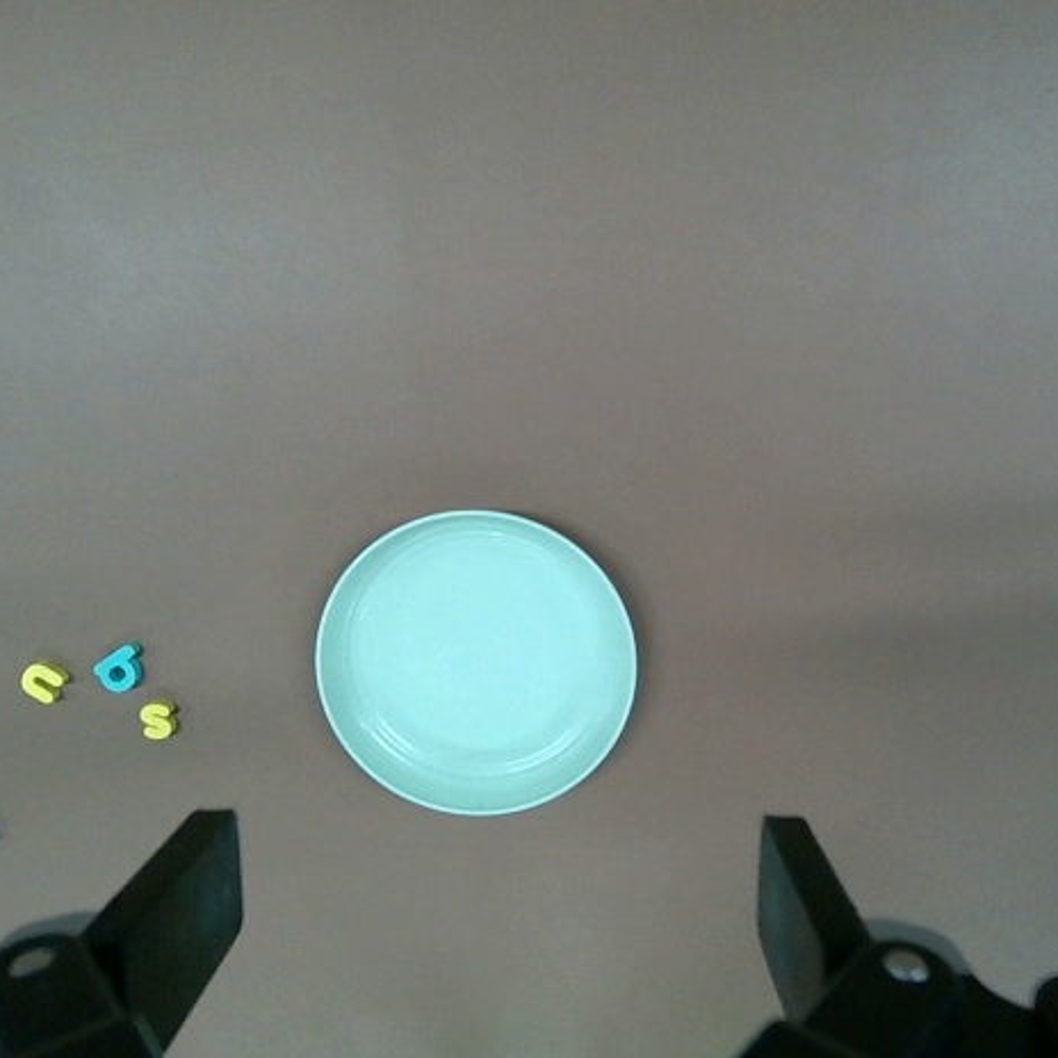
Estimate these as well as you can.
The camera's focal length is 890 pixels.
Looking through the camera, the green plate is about 56.6 cm away.
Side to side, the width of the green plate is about 20.0 cm.
